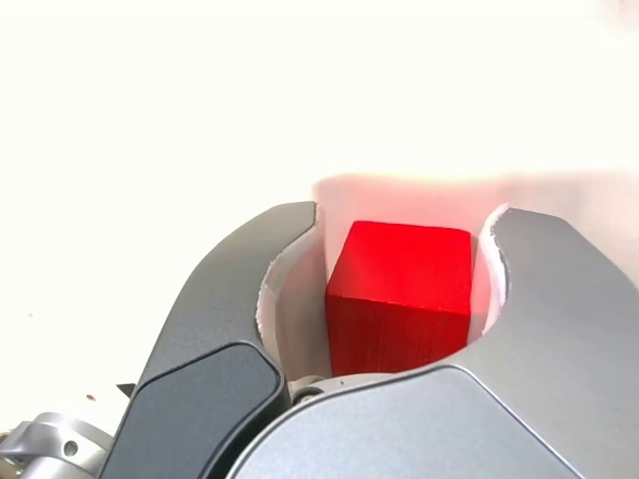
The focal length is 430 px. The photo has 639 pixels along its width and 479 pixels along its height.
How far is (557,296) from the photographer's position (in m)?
0.072

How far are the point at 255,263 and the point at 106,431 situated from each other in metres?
0.327

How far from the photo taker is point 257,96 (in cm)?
13.5

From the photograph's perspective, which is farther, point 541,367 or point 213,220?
point 213,220

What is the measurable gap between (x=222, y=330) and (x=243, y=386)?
0.043 ft

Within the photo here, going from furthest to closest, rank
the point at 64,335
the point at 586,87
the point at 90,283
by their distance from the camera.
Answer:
the point at 64,335, the point at 90,283, the point at 586,87

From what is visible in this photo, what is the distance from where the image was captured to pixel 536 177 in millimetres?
124

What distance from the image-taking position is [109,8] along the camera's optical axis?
0.437ft

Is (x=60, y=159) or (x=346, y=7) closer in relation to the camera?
(x=346, y=7)

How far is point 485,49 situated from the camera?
10.9 centimetres

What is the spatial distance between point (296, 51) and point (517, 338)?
98mm

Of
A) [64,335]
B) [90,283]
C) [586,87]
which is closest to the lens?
[586,87]

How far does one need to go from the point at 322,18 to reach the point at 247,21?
0.023m

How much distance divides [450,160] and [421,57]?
0.031m

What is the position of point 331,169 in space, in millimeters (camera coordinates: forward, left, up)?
(142, -4, 23)

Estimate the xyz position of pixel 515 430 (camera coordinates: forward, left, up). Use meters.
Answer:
(0.053, -0.025, -0.024)

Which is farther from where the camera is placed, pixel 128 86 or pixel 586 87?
pixel 128 86

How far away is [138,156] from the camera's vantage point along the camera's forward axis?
0.537ft

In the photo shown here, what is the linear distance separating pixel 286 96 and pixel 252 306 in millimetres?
77

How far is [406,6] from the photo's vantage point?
109 mm

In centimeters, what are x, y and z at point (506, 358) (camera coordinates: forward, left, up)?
(6.2, -2.8, -1.8)

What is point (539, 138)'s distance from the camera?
117 mm

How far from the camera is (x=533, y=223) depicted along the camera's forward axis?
9.2 cm
